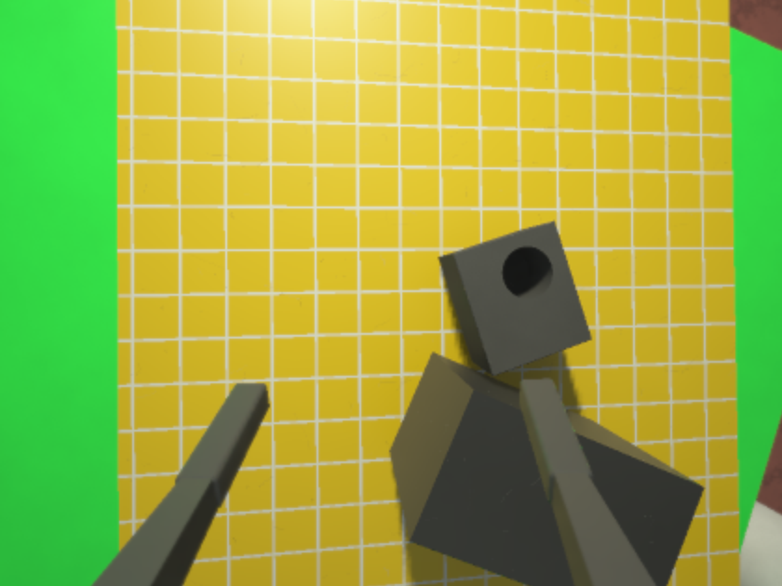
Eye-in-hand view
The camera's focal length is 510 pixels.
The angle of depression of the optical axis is 85 degrees.
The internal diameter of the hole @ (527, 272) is 0.03 meters.
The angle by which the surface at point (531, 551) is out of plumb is 90 degrees.
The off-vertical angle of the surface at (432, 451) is 0 degrees.
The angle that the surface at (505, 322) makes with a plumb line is 90 degrees.
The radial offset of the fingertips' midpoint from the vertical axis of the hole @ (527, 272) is 0.10 meters.
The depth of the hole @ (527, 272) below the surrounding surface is 0.04 meters.
